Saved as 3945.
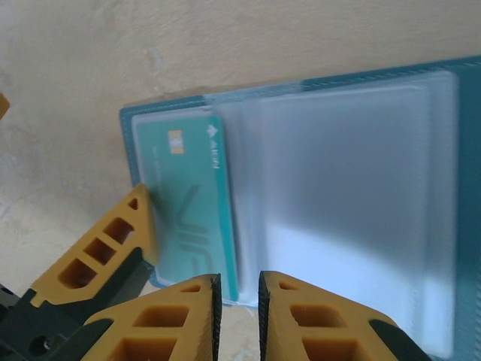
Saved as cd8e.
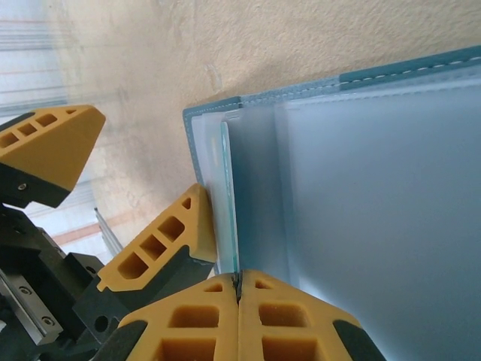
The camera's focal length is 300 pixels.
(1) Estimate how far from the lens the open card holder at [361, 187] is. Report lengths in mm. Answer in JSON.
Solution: {"estimate_mm": 81}
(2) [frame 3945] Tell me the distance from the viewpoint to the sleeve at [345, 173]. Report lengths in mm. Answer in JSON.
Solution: {"estimate_mm": 105}
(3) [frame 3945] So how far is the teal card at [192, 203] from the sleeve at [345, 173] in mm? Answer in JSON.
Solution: {"estimate_mm": 72}
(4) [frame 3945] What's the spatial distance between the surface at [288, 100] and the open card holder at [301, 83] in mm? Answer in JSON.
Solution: {"estimate_mm": 8}
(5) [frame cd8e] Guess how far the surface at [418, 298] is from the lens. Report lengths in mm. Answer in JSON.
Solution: {"estimate_mm": 78}
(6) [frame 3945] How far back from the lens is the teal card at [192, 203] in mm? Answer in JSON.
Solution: {"estimate_mm": 142}
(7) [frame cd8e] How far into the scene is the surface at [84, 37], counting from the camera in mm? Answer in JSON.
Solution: {"estimate_mm": 307}
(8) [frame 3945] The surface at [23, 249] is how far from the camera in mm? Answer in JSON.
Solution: {"estimate_mm": 264}
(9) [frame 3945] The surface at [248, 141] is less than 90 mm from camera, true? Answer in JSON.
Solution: {"estimate": false}
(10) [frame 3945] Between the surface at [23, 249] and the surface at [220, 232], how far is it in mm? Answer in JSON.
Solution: {"estimate_mm": 228}
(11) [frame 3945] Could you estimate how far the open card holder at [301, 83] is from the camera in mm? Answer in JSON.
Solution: {"estimate_mm": 109}
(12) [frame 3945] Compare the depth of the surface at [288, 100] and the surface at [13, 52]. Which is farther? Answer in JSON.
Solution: {"estimate": "surface at [13, 52]"}
